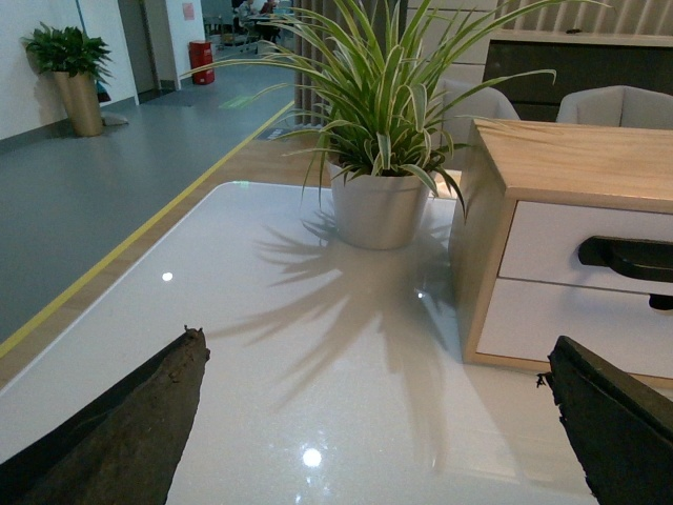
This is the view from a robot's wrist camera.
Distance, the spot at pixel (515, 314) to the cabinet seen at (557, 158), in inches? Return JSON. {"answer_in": 6.5}
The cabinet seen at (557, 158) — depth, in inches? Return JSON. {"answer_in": 16.8}
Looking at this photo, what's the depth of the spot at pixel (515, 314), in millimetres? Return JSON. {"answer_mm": 420}
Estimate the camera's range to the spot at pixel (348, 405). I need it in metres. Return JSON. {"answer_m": 0.417}
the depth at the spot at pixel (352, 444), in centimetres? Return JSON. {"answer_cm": 38.0}
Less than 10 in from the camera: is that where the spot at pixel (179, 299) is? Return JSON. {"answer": false}
